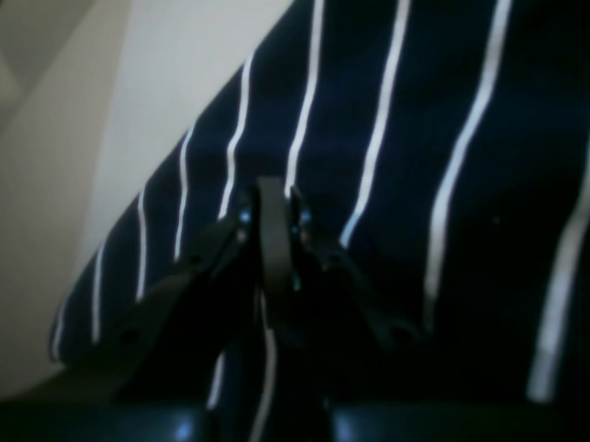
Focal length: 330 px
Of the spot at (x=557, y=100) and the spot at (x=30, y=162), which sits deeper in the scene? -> the spot at (x=30, y=162)
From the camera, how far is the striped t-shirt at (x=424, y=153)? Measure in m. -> 0.103 m
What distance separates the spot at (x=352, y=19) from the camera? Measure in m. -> 0.115 m
